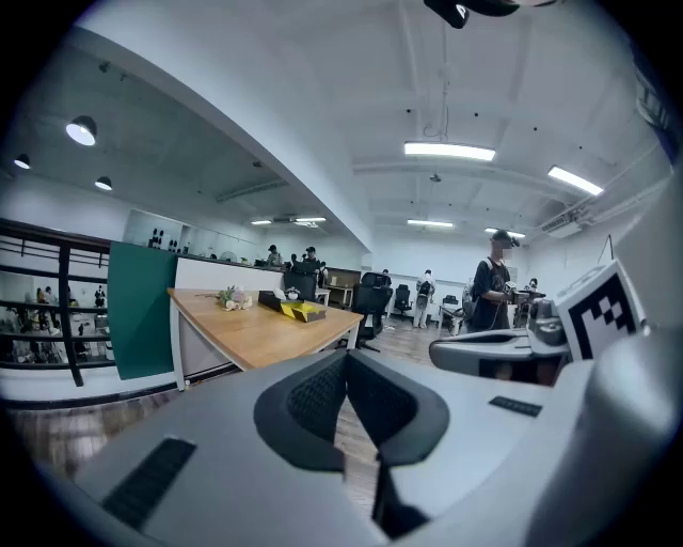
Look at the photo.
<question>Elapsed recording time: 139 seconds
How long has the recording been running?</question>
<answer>The recording has been running for 139 seconds.</answer>
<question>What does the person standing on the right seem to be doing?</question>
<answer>The person seems to be operating or handling some equipment held in front of them.</answer>
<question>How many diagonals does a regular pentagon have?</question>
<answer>A regular pentagon has five diagonals.</answer>
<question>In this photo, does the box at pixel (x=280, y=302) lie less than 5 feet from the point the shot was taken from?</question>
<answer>Yes</answer>
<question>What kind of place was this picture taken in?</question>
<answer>It was taken in a large indoor workspace with white walls and bright ceiling lights.</answer>
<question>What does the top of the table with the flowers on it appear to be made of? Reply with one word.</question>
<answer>Wood</answer>
